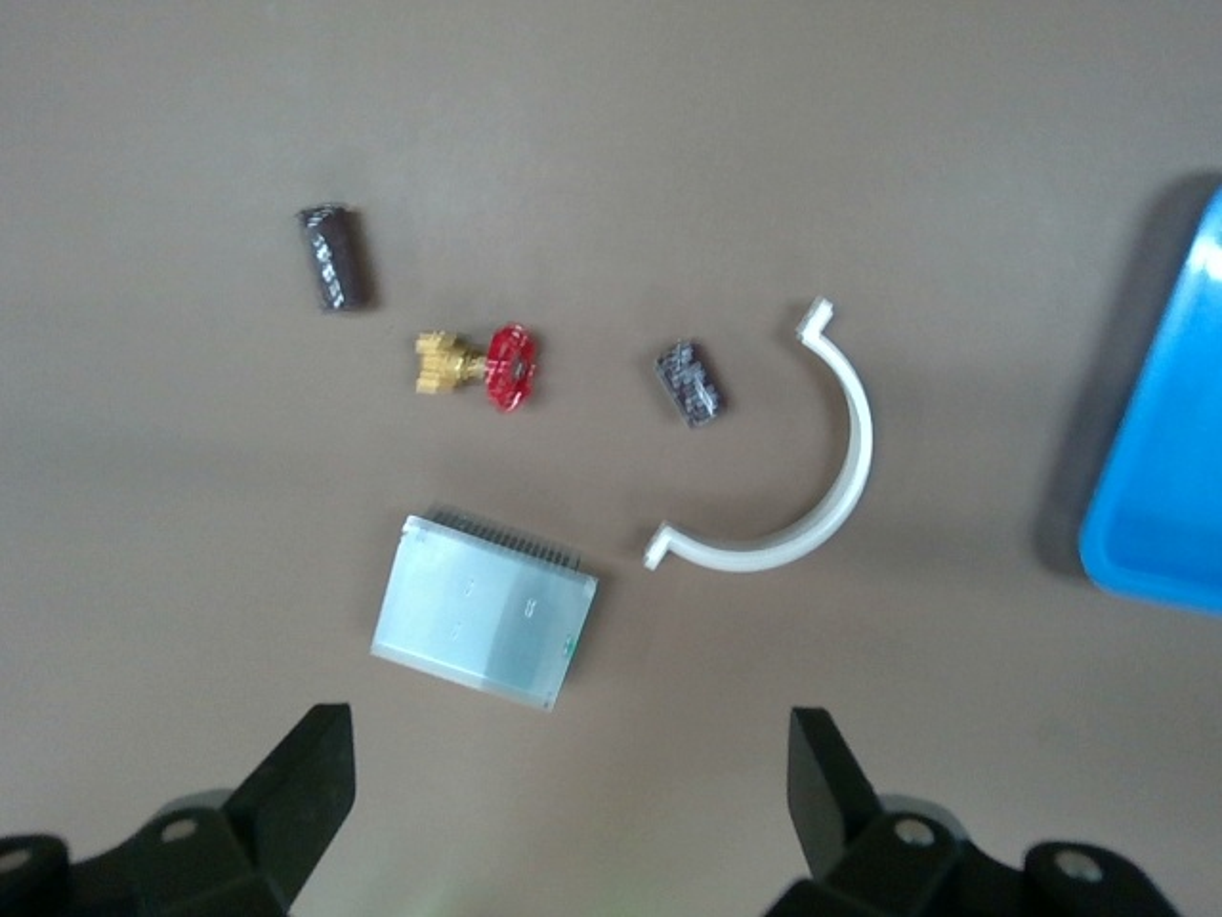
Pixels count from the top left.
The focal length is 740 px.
**Question:** Cropping away the half of the image without the glossy dark cylindrical capacitor, which half would be kept, right or left?
A: right B: left
**Answer:** B: left

**Question:** Suppose a bug flipped the camera feed horizontally. Would the white curved clip then show up to the right or left of the glossy dark cylindrical capacitor?
A: right B: left
**Answer:** B: left

**Question:** Taking the top-left corner as the origin, which would have the maximum y pixel coordinate, the white curved clip or the glossy dark cylindrical capacitor?
A: the glossy dark cylindrical capacitor B: the white curved clip
**Answer:** B: the white curved clip

